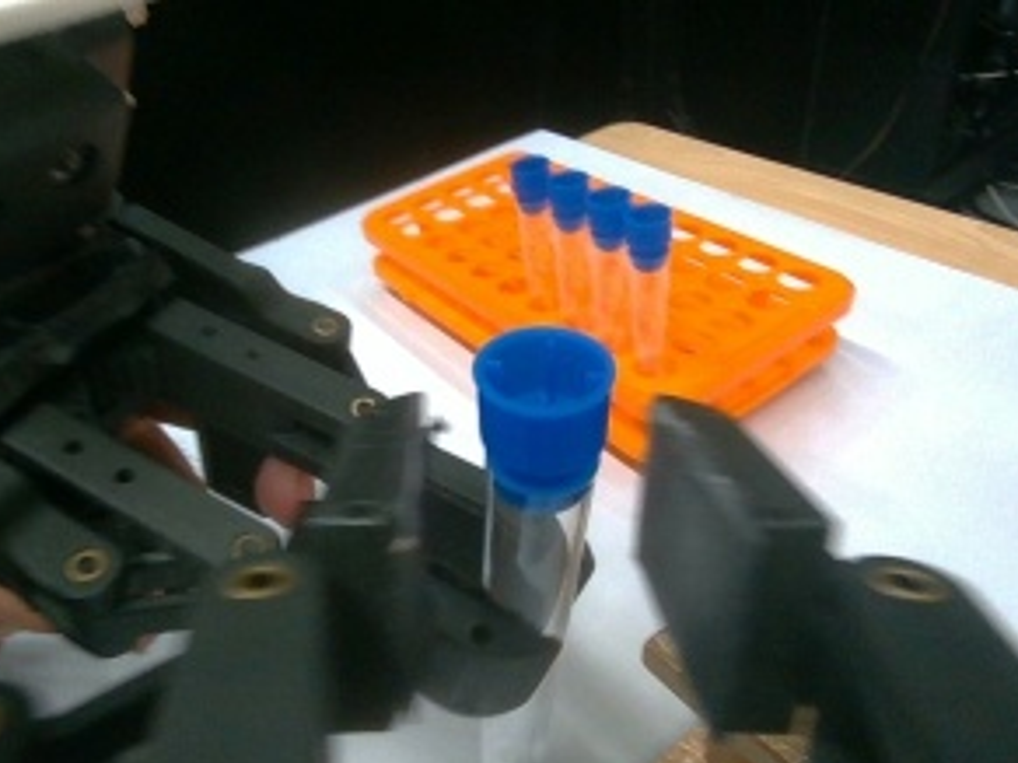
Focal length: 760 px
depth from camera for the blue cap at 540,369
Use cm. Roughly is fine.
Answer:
Approximately 9 centimeters.
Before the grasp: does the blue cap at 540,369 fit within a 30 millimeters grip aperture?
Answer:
Yes.
